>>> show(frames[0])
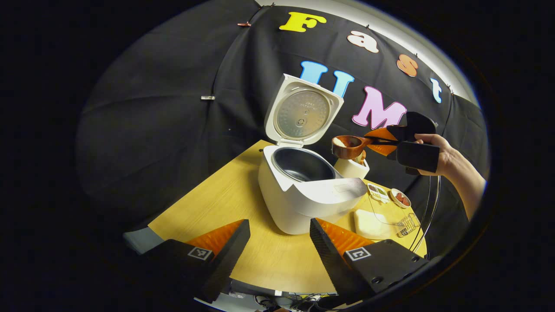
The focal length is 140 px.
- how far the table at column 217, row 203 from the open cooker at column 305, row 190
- 0.267 m
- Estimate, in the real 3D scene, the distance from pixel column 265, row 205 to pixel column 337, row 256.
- 0.360 m
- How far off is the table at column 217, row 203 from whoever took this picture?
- 0.354 m
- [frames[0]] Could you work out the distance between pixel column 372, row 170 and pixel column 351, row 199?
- 0.728 m
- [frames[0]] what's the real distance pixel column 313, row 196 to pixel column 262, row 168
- 0.211 m
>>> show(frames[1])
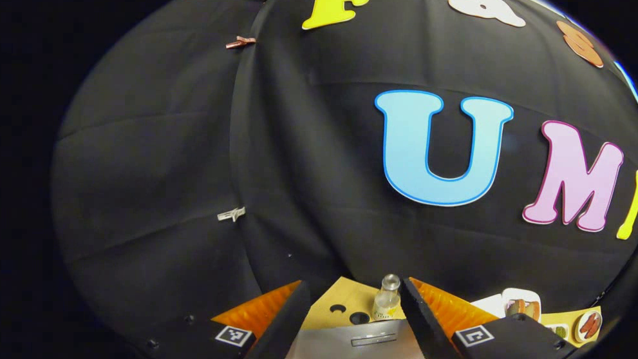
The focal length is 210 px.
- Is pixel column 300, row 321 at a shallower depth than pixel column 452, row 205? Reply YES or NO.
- YES
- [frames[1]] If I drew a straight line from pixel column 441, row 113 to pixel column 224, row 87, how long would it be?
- 0.673 m
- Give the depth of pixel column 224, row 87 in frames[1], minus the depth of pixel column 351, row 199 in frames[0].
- 0.348 m
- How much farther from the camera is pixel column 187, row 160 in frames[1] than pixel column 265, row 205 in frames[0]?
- 0.154 m
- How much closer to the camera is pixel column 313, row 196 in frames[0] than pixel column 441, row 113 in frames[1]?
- 0.145 m
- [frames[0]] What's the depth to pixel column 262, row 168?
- 0.410 m
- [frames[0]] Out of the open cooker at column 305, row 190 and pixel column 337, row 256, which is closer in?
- pixel column 337, row 256
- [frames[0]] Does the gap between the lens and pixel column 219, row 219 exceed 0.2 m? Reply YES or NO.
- YES
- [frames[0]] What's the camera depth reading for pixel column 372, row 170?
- 0.797 m
